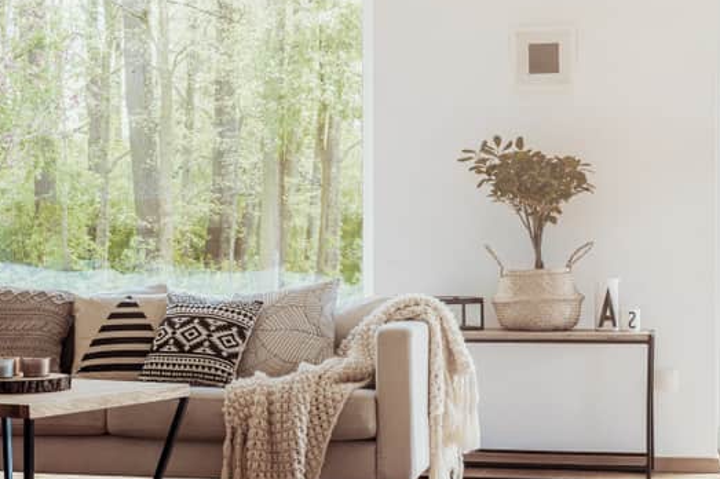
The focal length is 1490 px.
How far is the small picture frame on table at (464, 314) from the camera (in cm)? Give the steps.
Endpoints: (437, 297), (484, 298)
True size: about 18.7 cm
Apparent size = sqrt((484 - 437)^2 + (298 - 297)^2) = 47 px
Distance = focal length * true size / apparent size = 1490 * 18.7 / 47 = 592.8 cm
